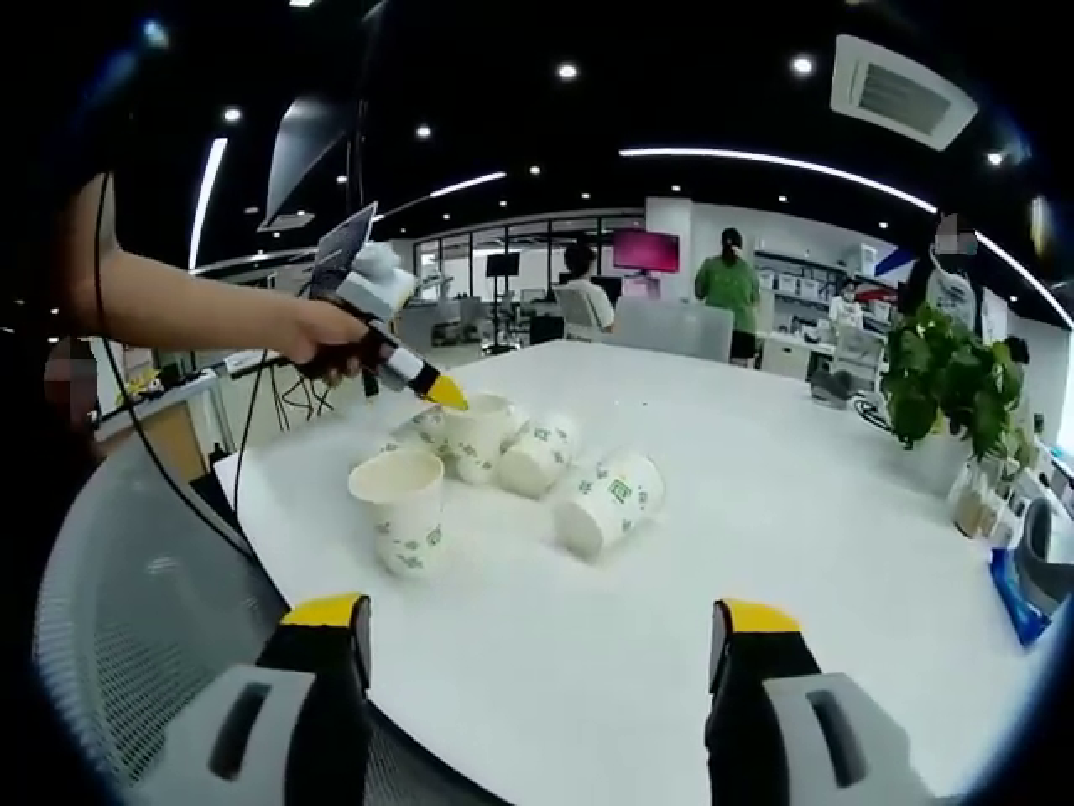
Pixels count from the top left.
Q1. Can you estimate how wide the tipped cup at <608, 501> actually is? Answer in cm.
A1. 5.5 centimetres

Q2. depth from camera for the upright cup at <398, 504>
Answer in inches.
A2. 8.2 inches

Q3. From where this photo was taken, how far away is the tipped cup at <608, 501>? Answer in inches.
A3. 10.3 inches

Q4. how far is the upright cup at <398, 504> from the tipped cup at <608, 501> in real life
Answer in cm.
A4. 15.1 centimetres

